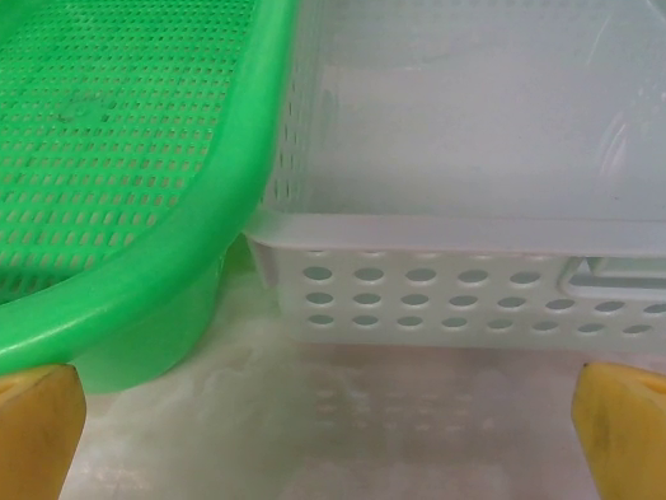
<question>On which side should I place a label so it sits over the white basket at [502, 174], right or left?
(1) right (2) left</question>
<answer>(1) right</answer>
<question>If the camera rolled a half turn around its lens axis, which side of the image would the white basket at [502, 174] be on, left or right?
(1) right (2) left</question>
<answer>(2) left</answer>
